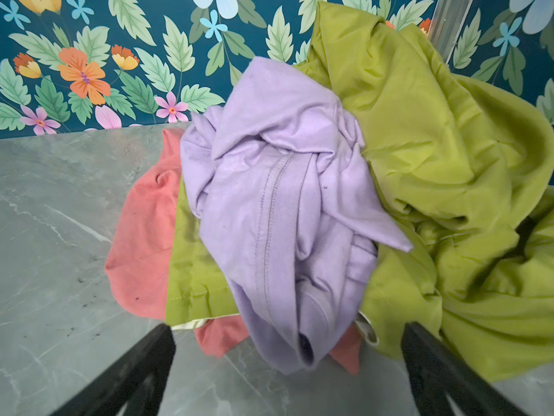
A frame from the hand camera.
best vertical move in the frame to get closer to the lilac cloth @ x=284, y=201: up
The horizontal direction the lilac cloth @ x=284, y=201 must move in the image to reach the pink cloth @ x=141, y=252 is left.
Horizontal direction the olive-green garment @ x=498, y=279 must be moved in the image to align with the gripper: left.
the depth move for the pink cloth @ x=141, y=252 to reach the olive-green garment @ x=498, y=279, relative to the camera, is closer
